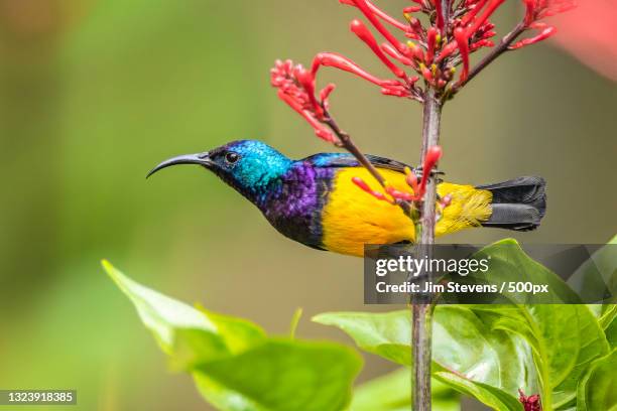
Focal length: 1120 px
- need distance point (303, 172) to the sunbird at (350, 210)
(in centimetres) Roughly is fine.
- 2 cm.
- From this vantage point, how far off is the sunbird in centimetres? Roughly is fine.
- 30 cm.
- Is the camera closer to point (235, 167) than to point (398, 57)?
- No.
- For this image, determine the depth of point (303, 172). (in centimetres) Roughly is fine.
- 31 cm.
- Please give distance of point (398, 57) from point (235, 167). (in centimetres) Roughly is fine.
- 10 cm.
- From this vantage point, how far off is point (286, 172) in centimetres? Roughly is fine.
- 31 cm.
